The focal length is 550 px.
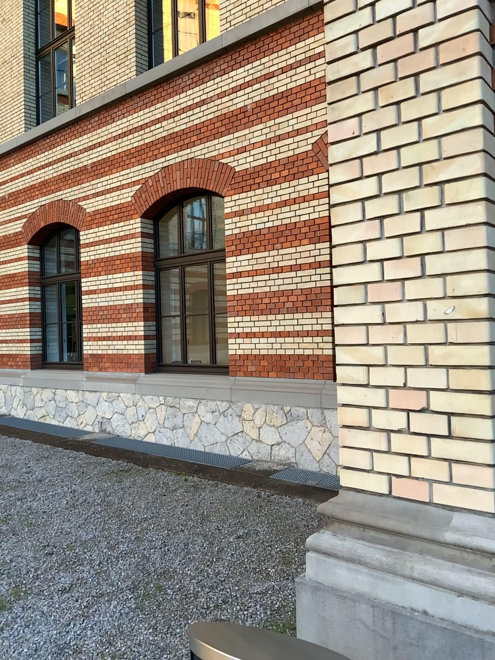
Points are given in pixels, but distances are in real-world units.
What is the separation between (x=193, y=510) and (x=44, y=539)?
1.22 metres

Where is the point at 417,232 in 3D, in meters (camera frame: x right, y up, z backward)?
(0.53, 0.28, -1.71)

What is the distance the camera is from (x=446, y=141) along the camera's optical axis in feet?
5.37

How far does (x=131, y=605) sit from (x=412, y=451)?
92.1 inches

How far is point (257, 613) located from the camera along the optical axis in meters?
3.10

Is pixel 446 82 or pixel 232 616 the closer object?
pixel 446 82

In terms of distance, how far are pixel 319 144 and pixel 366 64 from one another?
2.06 feet

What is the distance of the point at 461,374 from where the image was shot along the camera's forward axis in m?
1.63

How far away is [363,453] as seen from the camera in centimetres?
184

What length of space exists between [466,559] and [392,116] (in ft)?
4.47

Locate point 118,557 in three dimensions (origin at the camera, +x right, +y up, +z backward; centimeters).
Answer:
(-91, -167, -391)

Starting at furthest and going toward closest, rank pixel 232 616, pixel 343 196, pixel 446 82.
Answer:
pixel 232 616 → pixel 343 196 → pixel 446 82

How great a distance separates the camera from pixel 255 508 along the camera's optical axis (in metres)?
4.80

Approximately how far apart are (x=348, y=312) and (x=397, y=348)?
0.70 ft

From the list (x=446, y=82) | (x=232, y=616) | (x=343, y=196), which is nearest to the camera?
(x=446, y=82)

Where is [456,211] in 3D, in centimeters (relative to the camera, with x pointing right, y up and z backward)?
(62, 33, -163)

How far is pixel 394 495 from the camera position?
177 cm

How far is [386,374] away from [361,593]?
0.69m

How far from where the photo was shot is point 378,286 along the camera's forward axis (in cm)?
179

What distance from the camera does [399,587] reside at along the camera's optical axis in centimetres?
164

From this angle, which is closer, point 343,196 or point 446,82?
point 446,82

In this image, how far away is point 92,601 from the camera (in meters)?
3.33

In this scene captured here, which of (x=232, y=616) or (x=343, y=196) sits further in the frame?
(x=232, y=616)
